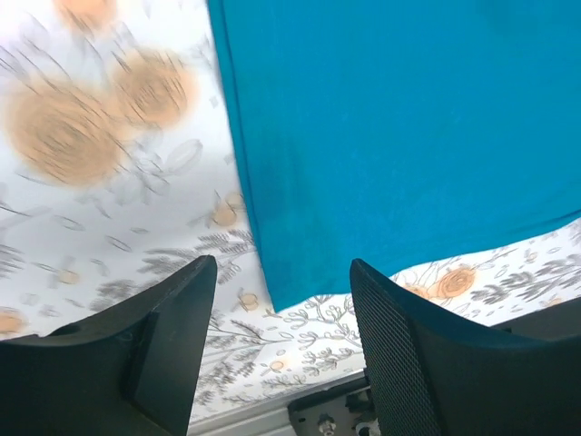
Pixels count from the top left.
Between pixel (371,293) and pixel (411,74), the one that comes first in depth is pixel (371,293).
The real-world distance between pixel (411,402) and pixel (276,79) is approximately 13.0 cm.
Relative to the camera, pixel (411,402) sits at a depth of 7.6 cm.
As for pixel (329,230) and pixel (276,79), the farther away is pixel (329,230).
Pixel (251,395) sits 27.0 cm from the camera.
Pixel (386,22) sits 15.0 cm from the camera.
